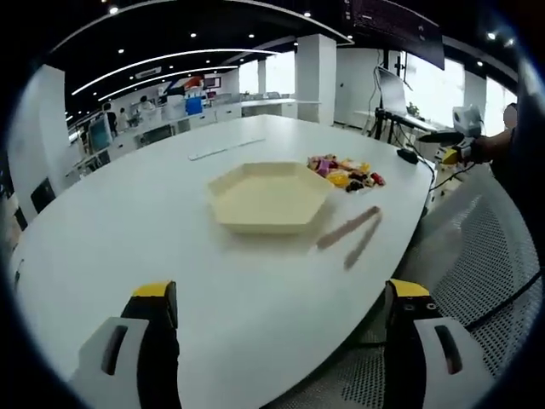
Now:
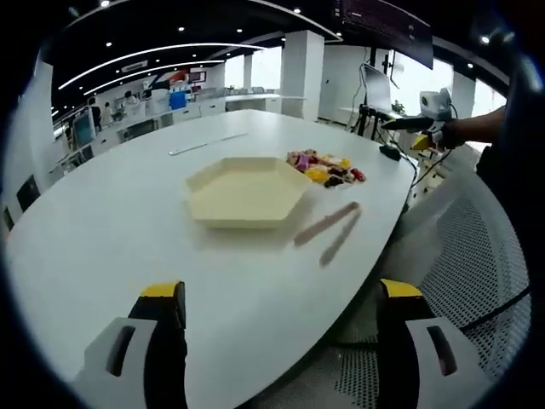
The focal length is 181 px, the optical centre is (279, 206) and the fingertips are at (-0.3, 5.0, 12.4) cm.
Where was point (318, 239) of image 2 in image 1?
[341, 243]
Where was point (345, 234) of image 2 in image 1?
[367, 239]
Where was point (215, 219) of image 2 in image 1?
[239, 223]
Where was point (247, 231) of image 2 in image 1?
[270, 235]
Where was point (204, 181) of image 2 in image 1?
[227, 185]
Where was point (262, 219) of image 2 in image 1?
[286, 223]
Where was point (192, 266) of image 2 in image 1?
[214, 269]
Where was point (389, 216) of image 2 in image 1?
[409, 220]
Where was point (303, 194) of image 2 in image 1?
[326, 199]
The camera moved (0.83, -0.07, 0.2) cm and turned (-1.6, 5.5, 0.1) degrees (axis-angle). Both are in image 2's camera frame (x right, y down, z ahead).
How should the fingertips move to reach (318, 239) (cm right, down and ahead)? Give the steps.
In image 1: (341, 243)
Lens distortion: small
Without the rotation = (341, 243) rotated by (1.6, -5.5, -0.1) degrees = (322, 237)
Shift in x = 322 − 318 = 4 px, too small to triangulate
Depth by eye ≈ 24.3 cm
Right of the camera ≈ 5.4 cm
Down from the camera ≈ 4.5 cm
Offset = (right, down, depth) − fingertips = (5.4, 4.5, 24.3) − (-0.3, 5.0, 12.4) = (5.7, -0.5, 11.9) cm
Between the fingers? no
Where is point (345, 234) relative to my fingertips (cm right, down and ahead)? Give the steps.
In image 1: (367, 239)
Lens distortion: small
Without the rotation = (367, 239) rotated by (1.6, -5.5, -0.1) degrees = (346, 232)
Shift in y = 232 − 234 = -2 px, too small to triangulate
Depth by eye ≈ 25.1 cm
Right of the camera ≈ 9.7 cm
Down from the camera ≈ 4.1 cm
Offset = (right, down, depth) − fingertips = (9.7, 4.1, 25.1) − (-0.3, 5.0, 12.4) = (10.0, -0.9, 12.7) cm
Between the fingers? no
